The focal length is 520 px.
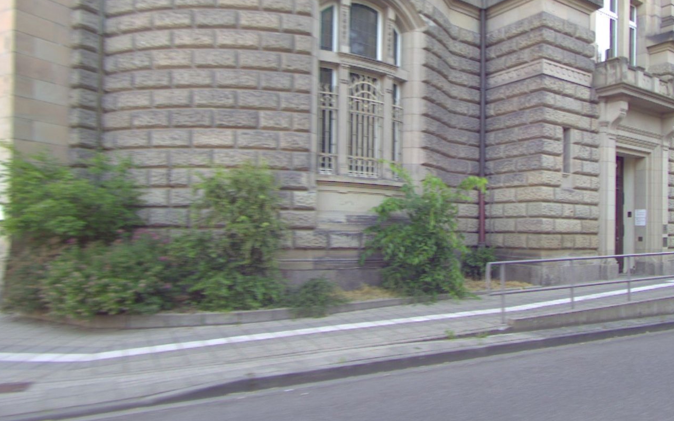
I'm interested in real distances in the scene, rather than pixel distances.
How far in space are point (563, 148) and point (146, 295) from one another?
9.65 m

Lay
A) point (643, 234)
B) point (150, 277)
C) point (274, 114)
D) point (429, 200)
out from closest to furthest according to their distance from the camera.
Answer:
1. point (150, 277)
2. point (274, 114)
3. point (429, 200)
4. point (643, 234)

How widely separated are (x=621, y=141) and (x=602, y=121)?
1216 millimetres

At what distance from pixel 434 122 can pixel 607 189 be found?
190 inches

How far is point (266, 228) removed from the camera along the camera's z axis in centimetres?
840

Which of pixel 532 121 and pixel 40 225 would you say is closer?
pixel 40 225

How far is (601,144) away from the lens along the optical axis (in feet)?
40.9

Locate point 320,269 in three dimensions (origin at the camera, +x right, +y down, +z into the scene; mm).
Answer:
(-287, 1028, 9488)

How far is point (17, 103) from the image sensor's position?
9046 millimetres

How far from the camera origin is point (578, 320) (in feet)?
25.5

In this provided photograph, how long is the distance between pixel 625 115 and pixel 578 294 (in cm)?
602

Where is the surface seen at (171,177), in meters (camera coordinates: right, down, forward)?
(-2.90, -0.56, 9.40)

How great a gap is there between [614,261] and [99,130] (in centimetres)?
1201

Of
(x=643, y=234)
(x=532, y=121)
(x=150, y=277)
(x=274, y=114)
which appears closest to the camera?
(x=150, y=277)

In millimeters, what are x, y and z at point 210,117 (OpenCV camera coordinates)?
(-2233, -1595, 9480)

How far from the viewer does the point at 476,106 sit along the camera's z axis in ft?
42.1

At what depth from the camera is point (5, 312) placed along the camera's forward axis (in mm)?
8296

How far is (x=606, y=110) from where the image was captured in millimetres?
12433

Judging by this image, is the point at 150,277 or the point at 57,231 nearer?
the point at 150,277

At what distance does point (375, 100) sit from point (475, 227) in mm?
4196

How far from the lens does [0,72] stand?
8991 mm

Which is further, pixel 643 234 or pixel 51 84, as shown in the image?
pixel 643 234

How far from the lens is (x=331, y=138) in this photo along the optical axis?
10.2 meters
